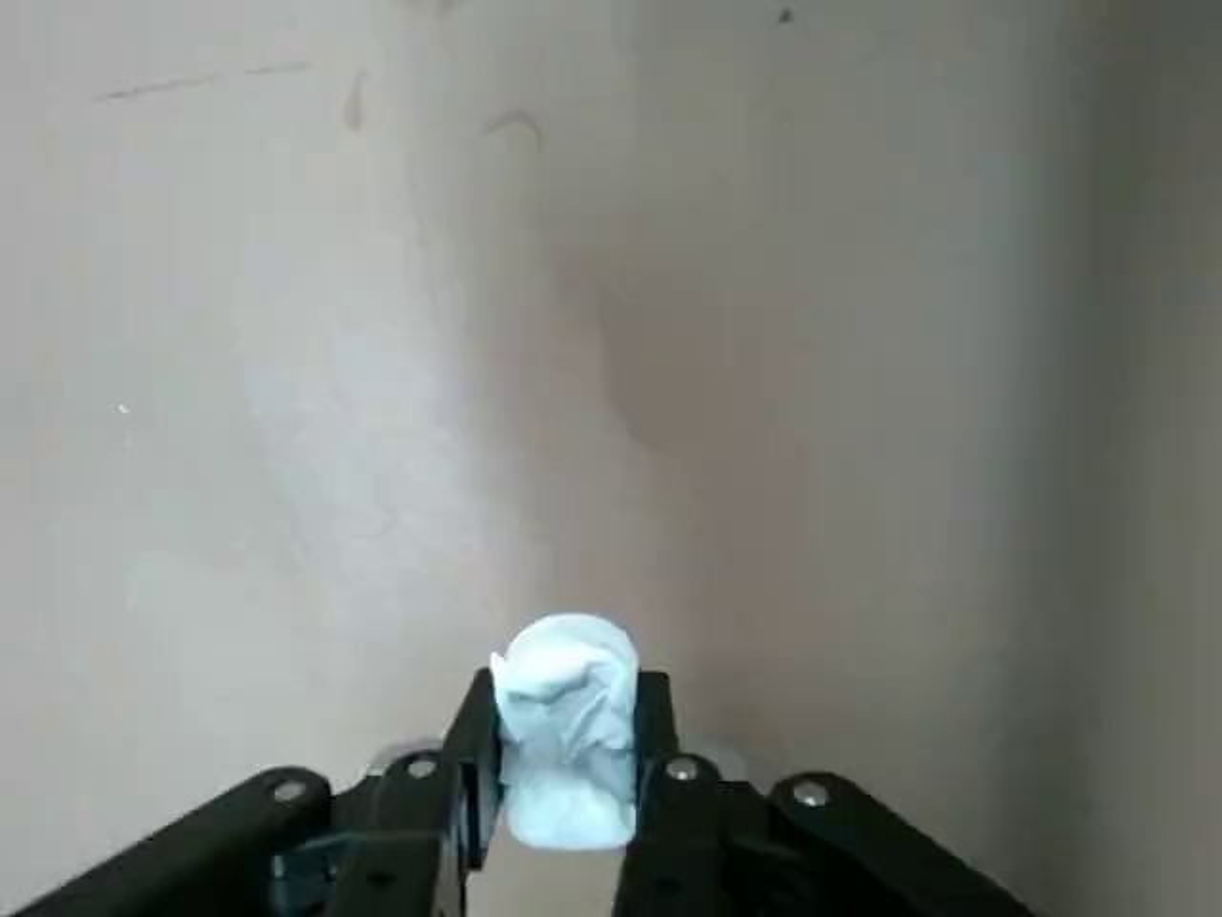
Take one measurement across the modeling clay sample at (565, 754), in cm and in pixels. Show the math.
True size ≈ 4.4 cm
Edge pixels: (565, 614), (565, 849)
Size in pixels = 849 - 614 = 235 px
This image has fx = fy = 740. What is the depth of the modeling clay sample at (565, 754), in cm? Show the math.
Depth = focal length * true size / size in pixels = 740 * 4.4 / 235 = 13.9 cm
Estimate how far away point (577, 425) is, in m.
0.238
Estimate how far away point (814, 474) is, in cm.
24.2
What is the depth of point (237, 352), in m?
0.232
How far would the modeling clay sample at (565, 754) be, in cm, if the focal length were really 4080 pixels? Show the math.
Depth = focal length * true size / size in pixels = 4080 * 4.4 / 235 = 76.4 cm
